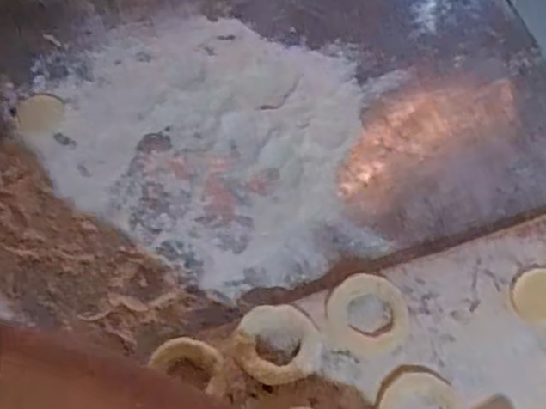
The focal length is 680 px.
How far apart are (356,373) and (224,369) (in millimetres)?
99

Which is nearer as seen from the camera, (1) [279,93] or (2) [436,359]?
(2) [436,359]

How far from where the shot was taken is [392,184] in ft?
2.06

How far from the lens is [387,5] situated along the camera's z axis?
73.1 centimetres

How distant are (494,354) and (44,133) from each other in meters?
0.46

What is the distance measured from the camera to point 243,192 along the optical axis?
619 mm

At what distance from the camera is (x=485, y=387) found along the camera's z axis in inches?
19.91

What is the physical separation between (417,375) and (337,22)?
15.24 inches

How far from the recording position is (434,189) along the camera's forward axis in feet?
2.05

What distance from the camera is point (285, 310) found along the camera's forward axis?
537mm

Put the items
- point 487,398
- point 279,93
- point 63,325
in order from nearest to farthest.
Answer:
point 487,398 → point 63,325 → point 279,93

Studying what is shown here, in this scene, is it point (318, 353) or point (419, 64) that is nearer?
point (318, 353)

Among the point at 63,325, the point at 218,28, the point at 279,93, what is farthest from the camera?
the point at 218,28

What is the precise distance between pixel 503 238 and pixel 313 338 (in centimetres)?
18.3

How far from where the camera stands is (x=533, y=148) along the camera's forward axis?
2.092ft

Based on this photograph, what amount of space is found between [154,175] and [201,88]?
10.0 centimetres

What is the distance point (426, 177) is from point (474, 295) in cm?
13.2

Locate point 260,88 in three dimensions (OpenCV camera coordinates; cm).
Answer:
(-1.2, -11.3, 66.3)

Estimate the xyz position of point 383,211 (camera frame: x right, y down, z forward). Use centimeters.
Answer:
(9.9, 0.7, 60.9)

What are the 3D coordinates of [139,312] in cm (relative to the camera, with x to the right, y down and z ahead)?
(-11.2, 9.1, 56.9)

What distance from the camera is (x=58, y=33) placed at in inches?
29.15

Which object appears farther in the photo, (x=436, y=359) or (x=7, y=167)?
(x=7, y=167)

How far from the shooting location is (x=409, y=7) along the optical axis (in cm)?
72.6
